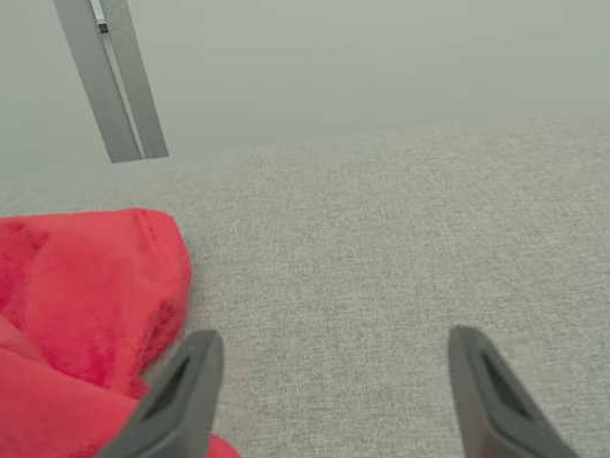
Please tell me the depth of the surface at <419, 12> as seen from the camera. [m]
0.682
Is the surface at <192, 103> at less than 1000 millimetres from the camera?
Yes.
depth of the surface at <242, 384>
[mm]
214
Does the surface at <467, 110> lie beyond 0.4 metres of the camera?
Yes.
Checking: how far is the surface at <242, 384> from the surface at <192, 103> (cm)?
56.6
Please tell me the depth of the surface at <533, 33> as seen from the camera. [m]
0.700
